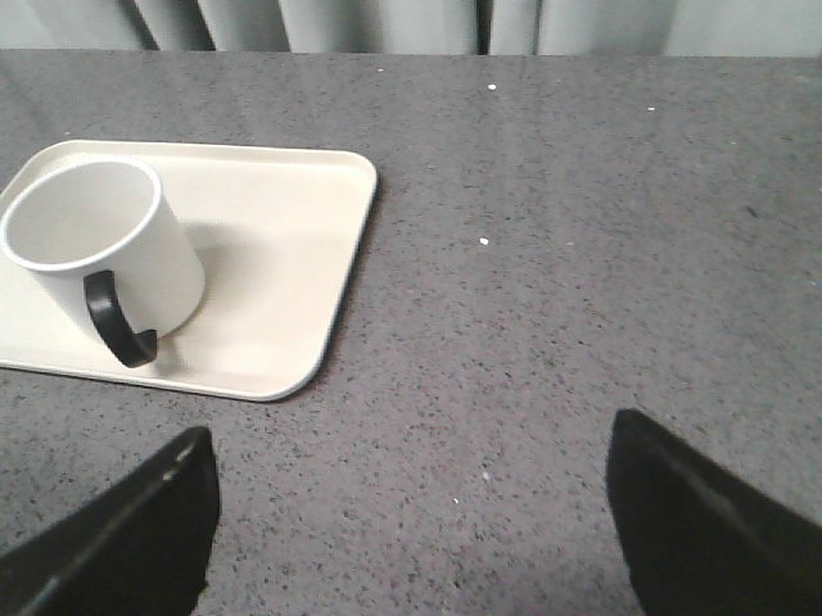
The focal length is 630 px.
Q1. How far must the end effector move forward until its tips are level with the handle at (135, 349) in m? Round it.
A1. About 0.22 m.

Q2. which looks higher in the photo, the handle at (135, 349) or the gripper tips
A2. The handle at (135, 349) is higher in the photo.

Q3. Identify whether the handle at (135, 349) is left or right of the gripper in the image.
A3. The handle at (135, 349)? left.

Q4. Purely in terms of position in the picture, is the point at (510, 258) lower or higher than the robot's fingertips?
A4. The point at (510, 258) is higher in the picture.

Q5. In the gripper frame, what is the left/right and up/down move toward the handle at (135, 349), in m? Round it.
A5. Shift 0.16 m left and 0.08 m down.

